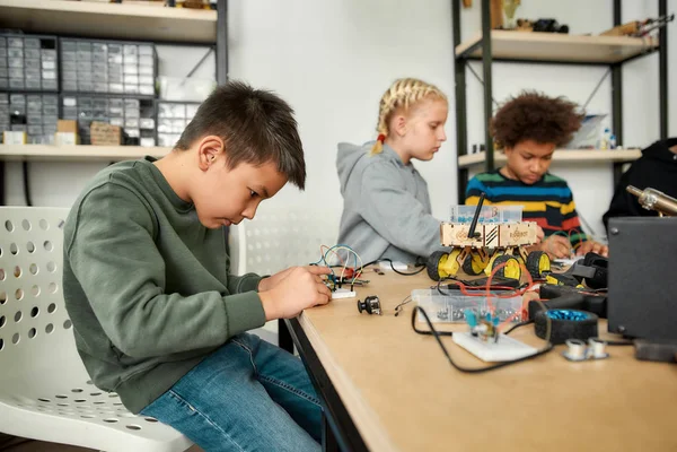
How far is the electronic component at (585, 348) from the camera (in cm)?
46.6
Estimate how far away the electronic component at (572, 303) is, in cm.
62.1
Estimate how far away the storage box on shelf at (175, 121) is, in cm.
175.1
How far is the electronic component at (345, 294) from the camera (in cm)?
81.7
